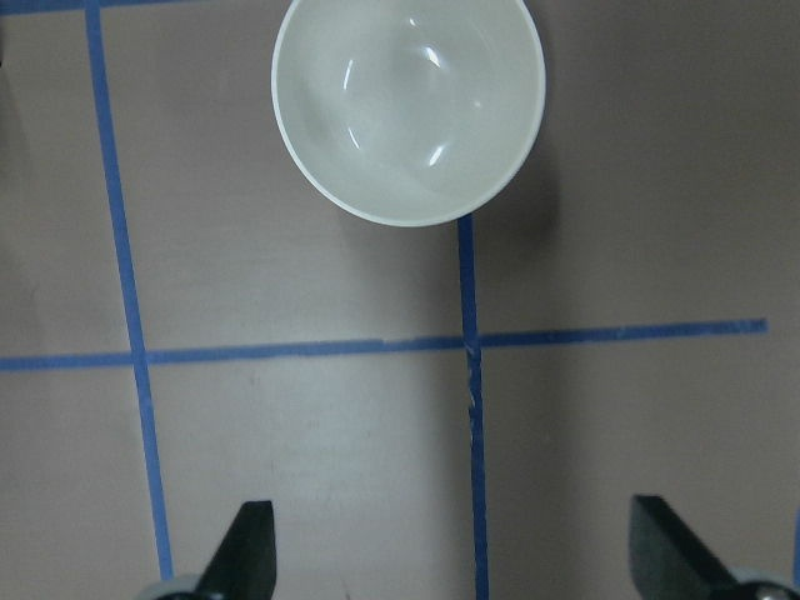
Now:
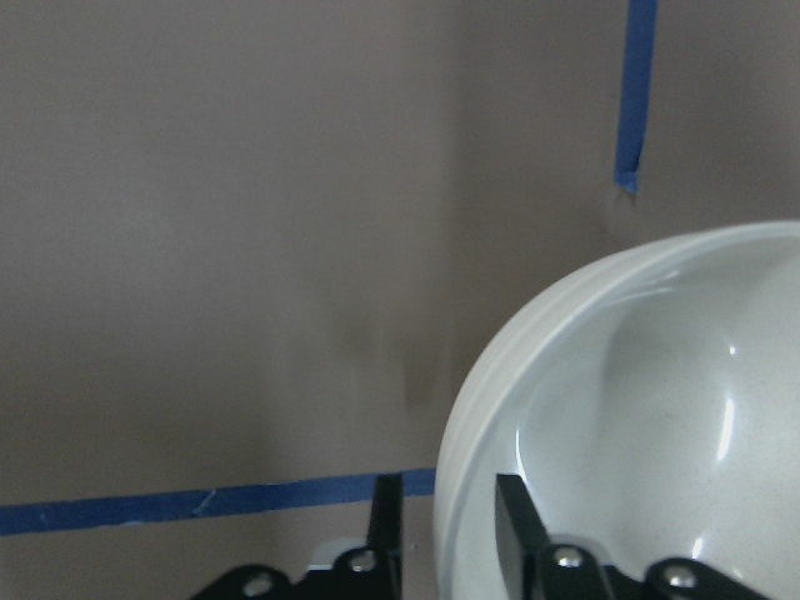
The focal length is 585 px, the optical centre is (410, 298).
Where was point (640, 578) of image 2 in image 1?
out of view
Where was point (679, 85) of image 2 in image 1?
out of view
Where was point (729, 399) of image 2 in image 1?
out of view
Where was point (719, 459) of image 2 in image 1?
out of view
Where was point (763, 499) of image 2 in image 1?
out of view
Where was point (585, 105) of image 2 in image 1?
out of view
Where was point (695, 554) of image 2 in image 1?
out of view
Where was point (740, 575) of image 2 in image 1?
out of view
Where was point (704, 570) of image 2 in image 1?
on the gripper
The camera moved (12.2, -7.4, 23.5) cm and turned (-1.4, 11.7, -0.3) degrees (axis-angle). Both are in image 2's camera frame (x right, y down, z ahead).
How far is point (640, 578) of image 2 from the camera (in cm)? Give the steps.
In image 1: out of view, so can't triangulate
Depth ≈ 19.7 cm
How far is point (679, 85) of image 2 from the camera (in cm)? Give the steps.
In image 1: out of view, so can't triangulate
Depth ≈ 19.4 cm
